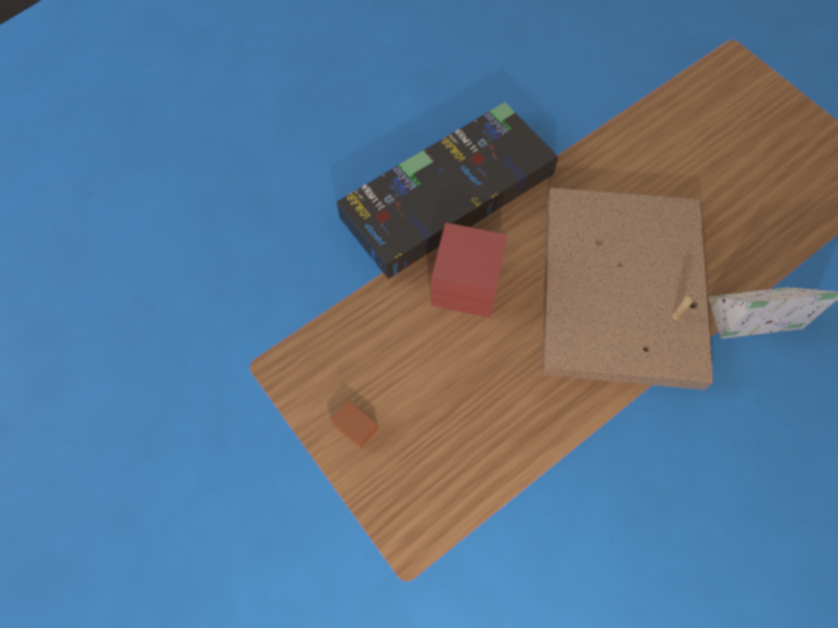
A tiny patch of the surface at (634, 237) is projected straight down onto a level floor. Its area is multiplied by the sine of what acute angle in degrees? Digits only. 90
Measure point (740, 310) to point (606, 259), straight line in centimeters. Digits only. 12.7
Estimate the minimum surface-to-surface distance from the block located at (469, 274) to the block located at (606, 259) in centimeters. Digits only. 4.2
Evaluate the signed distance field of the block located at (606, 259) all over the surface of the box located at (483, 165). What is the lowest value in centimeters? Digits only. 1.9
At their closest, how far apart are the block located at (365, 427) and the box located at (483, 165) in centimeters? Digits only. 13.2
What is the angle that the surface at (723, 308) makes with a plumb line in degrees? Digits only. 0
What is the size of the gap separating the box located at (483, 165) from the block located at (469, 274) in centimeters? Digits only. 0.8
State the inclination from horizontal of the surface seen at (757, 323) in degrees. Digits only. 90
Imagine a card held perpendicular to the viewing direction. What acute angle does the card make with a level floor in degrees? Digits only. 25
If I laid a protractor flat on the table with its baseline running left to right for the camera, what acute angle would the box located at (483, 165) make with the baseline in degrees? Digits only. 36
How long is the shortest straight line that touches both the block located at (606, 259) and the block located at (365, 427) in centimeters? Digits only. 15.7
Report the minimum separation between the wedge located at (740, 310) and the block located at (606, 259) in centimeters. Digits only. 0.9
